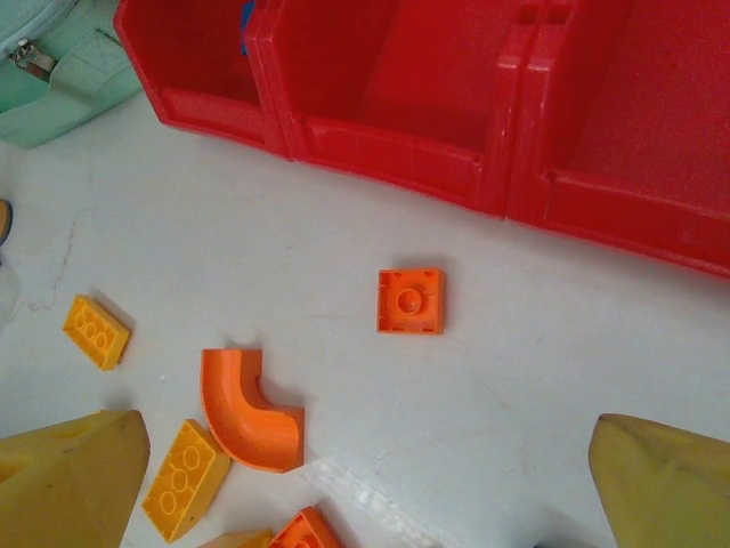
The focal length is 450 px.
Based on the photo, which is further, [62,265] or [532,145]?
[62,265]

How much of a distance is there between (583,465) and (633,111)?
15.3 centimetres

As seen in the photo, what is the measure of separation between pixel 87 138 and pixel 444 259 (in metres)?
0.350

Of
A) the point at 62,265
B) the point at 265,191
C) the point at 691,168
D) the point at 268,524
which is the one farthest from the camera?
the point at 62,265

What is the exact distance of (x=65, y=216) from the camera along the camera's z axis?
39.2cm

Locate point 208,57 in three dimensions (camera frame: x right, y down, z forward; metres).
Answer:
(-0.105, -0.146, 0.301)

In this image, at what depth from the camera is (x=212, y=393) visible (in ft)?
0.857

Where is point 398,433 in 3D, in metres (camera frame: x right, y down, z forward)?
(0.018, 0.080, 0.224)

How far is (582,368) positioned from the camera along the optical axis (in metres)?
0.192

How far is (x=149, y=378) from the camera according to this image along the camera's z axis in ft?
1.024

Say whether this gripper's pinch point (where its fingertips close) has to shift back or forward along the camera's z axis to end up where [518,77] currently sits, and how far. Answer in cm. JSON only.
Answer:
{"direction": "forward", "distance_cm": 5.1}

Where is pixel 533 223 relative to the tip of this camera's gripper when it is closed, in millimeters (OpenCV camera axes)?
(67, -54, 85)

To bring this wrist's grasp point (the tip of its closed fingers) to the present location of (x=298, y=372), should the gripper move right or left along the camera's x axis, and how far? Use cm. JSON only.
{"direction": "left", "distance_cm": 3.8}

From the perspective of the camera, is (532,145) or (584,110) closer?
(532,145)

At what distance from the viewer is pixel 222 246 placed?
0.980 ft

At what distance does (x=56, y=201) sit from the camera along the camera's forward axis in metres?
0.402

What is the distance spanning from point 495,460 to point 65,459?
0.585 feet

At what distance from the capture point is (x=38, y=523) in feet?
0.215

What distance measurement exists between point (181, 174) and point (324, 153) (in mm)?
153

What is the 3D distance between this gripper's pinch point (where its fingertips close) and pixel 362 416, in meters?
0.147

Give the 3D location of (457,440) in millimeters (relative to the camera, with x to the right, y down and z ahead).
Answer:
(45, 78, 211)

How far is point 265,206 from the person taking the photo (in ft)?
0.941

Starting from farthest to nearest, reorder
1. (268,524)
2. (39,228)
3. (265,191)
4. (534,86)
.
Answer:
(39,228), (265,191), (268,524), (534,86)

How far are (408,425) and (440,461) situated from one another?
0.022 metres

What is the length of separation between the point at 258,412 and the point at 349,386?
2.08 inches

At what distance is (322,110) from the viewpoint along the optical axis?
23.4 centimetres

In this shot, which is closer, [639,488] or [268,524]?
[639,488]
